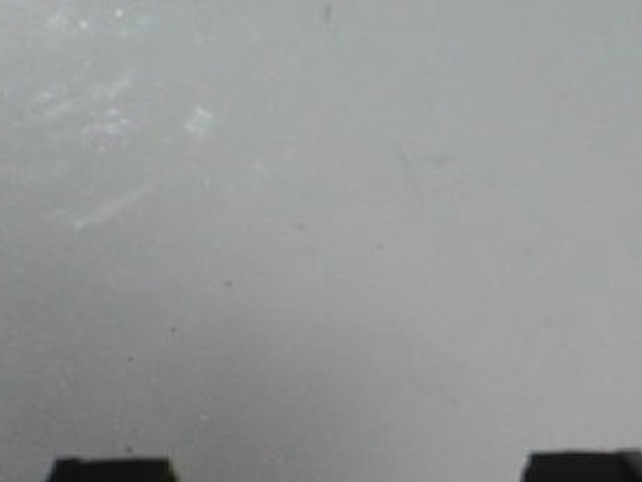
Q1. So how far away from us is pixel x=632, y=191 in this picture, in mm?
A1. roughly 339 mm

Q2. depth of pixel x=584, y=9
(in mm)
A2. roughly 357 mm

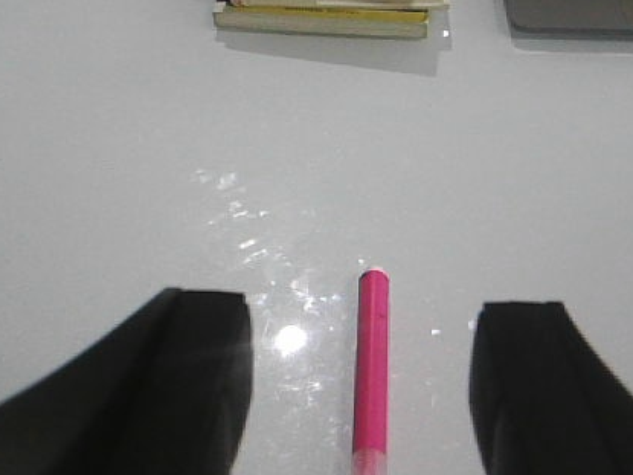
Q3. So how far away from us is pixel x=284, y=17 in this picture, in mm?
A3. roughly 523 mm

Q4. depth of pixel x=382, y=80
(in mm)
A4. roughly 501 mm

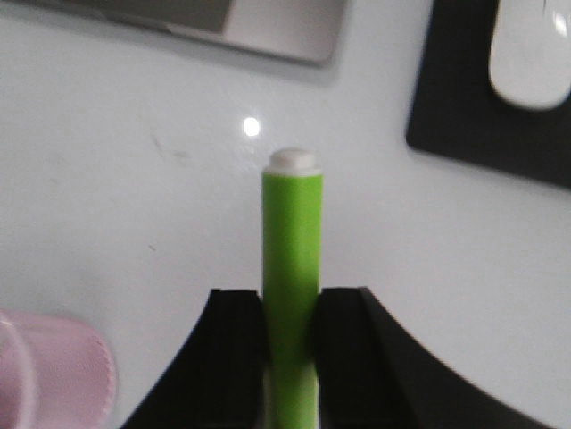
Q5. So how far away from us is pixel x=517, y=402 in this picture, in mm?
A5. roughly 259 mm

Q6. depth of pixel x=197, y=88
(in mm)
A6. roughly 328 mm

